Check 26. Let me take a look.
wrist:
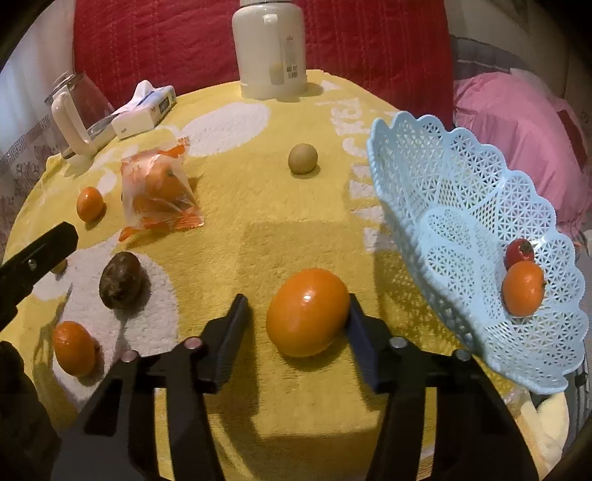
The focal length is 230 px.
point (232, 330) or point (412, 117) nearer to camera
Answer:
Point (232, 330), I think.
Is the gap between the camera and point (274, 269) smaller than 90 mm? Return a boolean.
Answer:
false
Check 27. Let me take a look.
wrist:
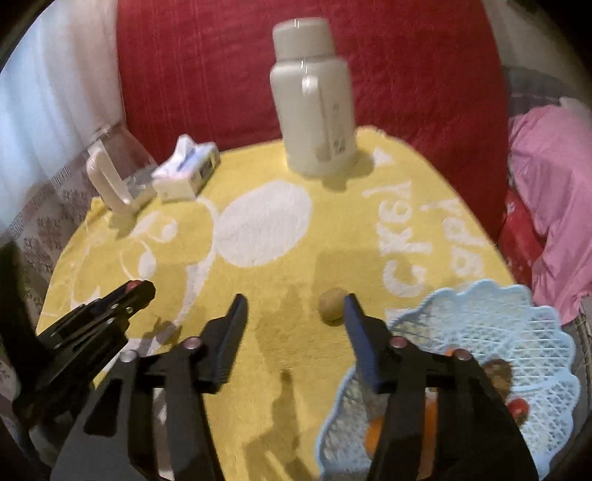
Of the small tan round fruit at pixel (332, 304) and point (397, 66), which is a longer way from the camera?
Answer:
Looks like point (397, 66).
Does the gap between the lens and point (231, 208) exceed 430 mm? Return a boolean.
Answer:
false
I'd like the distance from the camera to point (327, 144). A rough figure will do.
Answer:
Roughly 300 mm from the viewpoint.
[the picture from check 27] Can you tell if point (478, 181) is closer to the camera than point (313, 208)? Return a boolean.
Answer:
false
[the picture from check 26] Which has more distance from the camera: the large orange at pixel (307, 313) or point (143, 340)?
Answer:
That's point (143, 340).
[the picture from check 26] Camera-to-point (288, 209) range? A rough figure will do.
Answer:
About 171 mm.
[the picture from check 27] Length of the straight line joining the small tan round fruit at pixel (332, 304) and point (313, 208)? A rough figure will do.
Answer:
143 mm or so.
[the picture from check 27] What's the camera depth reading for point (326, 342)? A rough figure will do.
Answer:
Approximately 175 mm.
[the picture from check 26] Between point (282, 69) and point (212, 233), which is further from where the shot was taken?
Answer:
I'd go with point (282, 69).
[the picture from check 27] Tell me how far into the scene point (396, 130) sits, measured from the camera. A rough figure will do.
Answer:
I'd estimate 702 mm.
